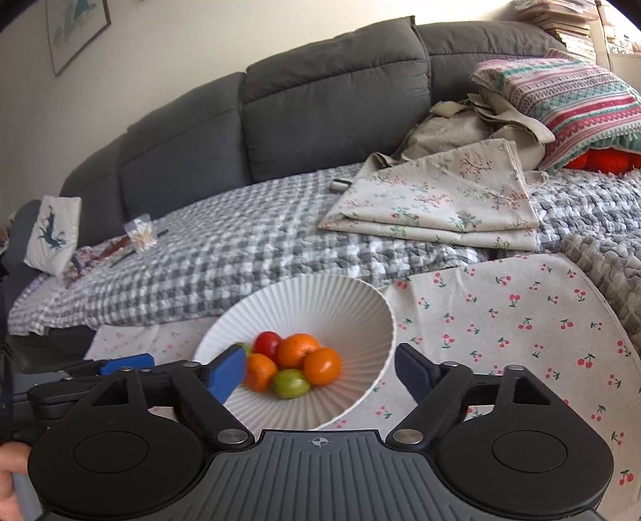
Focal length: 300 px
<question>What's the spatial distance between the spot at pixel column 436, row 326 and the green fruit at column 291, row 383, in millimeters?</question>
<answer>158</answer>
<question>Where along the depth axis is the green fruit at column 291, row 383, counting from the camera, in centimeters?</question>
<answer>25.1</answer>
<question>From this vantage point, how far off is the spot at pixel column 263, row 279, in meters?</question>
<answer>0.410</answer>
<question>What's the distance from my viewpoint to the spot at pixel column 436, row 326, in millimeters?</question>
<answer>295</answer>
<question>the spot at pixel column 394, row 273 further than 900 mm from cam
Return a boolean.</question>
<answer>False</answer>
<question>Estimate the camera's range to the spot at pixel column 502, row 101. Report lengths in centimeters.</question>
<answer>43.7</answer>
